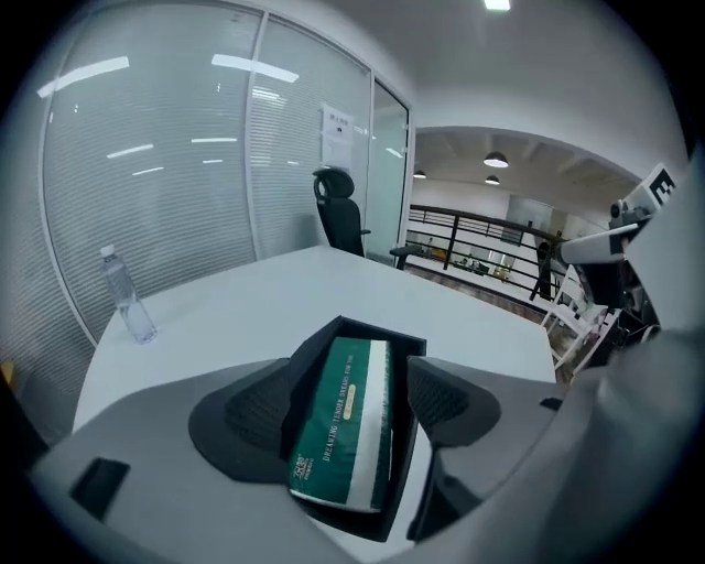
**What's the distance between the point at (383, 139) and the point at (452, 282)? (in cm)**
roughly 200.8cm

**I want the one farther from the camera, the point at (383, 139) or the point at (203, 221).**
the point at (383, 139)

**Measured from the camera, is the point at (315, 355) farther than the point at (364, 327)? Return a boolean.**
false

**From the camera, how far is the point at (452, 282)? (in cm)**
roughly 214.2cm

